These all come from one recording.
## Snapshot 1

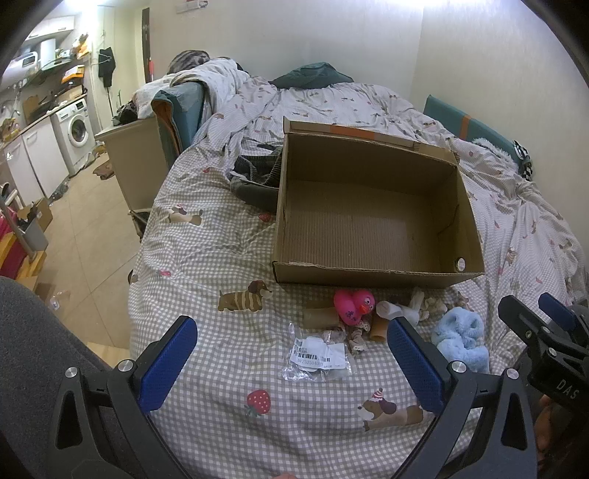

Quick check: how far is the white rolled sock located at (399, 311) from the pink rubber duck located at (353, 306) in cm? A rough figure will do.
I get 6 centimetres.

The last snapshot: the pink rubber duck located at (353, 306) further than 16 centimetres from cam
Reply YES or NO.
YES

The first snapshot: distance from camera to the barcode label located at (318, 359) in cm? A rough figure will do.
Close to 20 centimetres.

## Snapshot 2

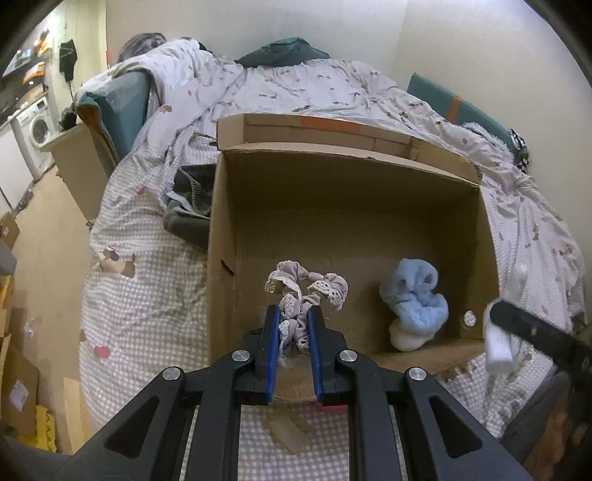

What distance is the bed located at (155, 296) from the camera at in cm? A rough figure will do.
I'd estimate 24 centimetres.

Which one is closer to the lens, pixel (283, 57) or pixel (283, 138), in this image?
It looks like pixel (283, 138) is nearer.

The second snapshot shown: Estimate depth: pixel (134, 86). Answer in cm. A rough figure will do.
32 centimetres from the camera.

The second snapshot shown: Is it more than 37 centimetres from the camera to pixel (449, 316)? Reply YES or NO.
NO

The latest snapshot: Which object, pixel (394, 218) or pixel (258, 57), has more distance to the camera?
Pixel (258, 57).

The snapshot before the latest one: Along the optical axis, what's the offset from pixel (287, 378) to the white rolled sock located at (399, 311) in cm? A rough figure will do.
Estimated 5 centimetres.

